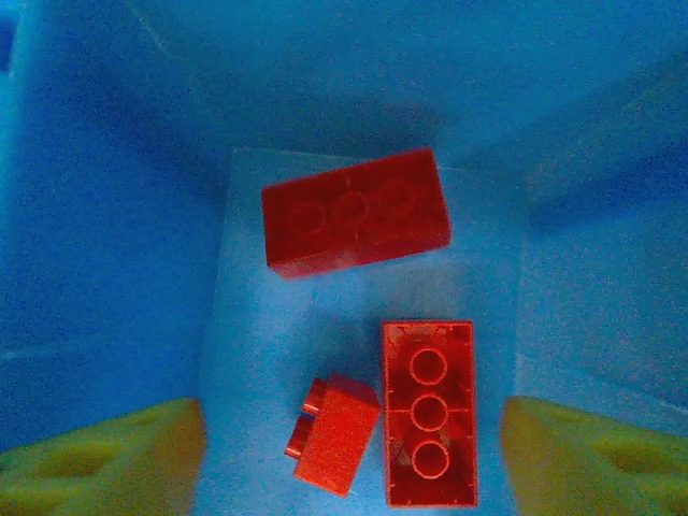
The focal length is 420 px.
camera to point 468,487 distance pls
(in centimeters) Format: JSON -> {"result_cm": 14.5}
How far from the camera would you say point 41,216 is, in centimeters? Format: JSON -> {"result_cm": 7.9}
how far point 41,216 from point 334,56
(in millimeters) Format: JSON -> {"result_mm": 77}
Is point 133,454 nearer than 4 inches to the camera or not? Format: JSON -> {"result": true}
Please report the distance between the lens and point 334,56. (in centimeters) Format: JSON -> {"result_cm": 10.9}
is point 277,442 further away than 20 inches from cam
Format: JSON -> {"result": false}
